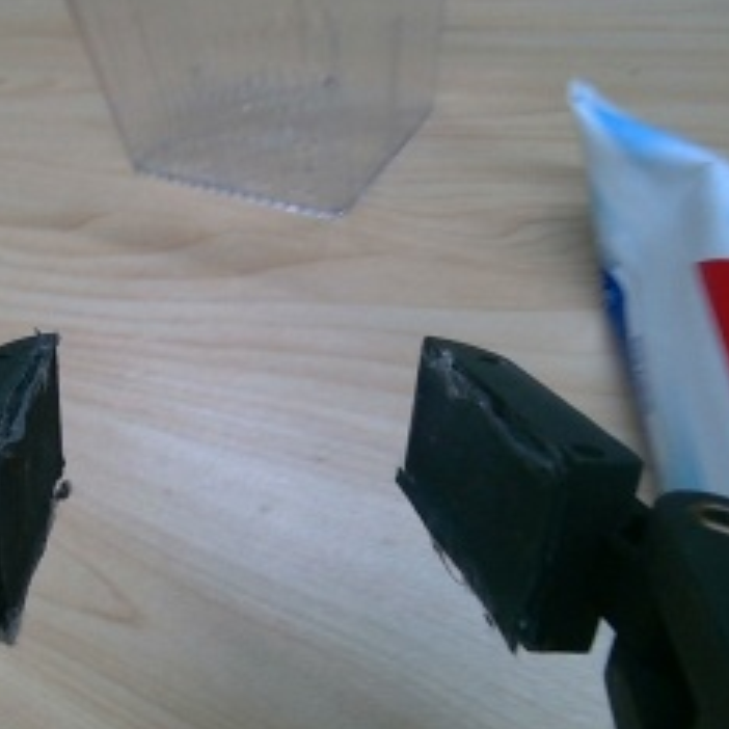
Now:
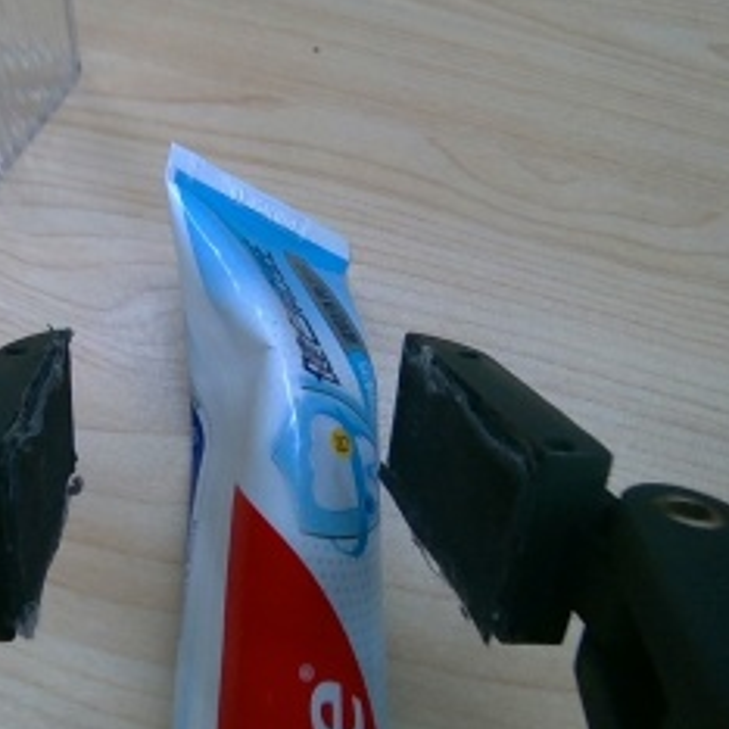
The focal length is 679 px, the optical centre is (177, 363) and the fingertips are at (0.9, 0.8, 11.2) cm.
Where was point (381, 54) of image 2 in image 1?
[698, 67]
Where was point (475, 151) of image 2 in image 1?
out of view
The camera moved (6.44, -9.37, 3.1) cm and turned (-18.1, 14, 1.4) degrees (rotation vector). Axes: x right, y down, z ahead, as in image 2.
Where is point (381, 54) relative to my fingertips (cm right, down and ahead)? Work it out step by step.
Same point in image 1: (698, 67)
Lens distortion: small
With the camera's turn undone = (698, 67) rotated by (18.1, -14, -1.4) degrees = (535, -176)
Shift in y = -176 − 54 = -230 px
Pixels from centre = -176 − 363 = -539 px
Depth = (focal length × move down − pixels from centre × move ahead) ÷ shift = (679 × (-9.37) − (-539) × 3.1) ÷ (-230) = (-6362.23 − (-1670.9)) ÷ (-230) = -4691.33 ÷ (-230) = 20.4 cm
Right of the camera = (x − centre x) × depth ÷ focal length = (381 − 177) × 20.4 ÷ 679 = 6.1 cm
Down from the camera = (y − centre y) × depth ÷ focal length = (54 − 363) × 20.4 ÷ 679 = -9.3 cm
From the fingertips = (right, down, depth) − fingertips = (6.1, -9.3, 20.4) − (0.9, 0.8, 11.2) = (5.2, -10.1, 9.2) cm
Is that point where the fingertips would close? no
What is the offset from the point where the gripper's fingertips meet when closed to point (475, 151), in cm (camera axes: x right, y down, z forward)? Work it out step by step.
Same point in image 1: out of view, so can't triangulate
Depth by eye ≈ 18.8 cm
Right of the camera = (x − centre x) × depth ÷ focal length = (475 − 177) × 18.8 ÷ 679 = 8.3 cm
Down from the camera = (y − centre y) × depth ÷ focal length = (151 − 363) × 18.8 ÷ 679 = -5.9 cm
From the fingertips = (right, down, depth) − fingertips = (8.3, -5.9, 18.8) − (0.9, 0.8, 11.2) = (7.4, -6.7, 7.6) cm
Is that point where the fingertips would close? no
